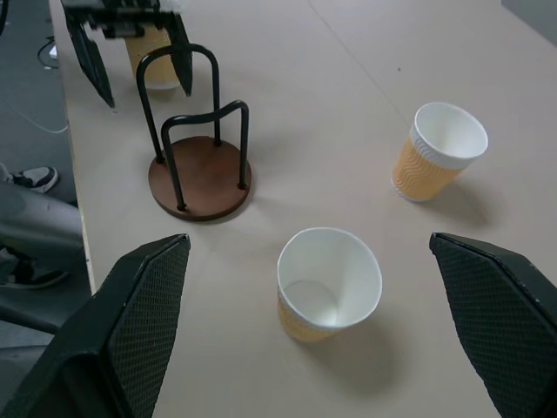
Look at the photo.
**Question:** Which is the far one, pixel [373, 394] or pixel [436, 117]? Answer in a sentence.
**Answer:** Seen from the camera, of pixel [373, 394] and pixel [436, 117] the further one is pixel [436, 117].

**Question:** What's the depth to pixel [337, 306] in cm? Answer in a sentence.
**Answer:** The camera is separated from pixel [337, 306] by 30.2 centimetres.

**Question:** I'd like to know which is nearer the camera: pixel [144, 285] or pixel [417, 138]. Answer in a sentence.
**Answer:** When pixel [144, 285] and pixel [417, 138] are compared by distance to the camera, the closer is pixel [144, 285].

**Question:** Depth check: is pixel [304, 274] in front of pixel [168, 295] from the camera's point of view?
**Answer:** No

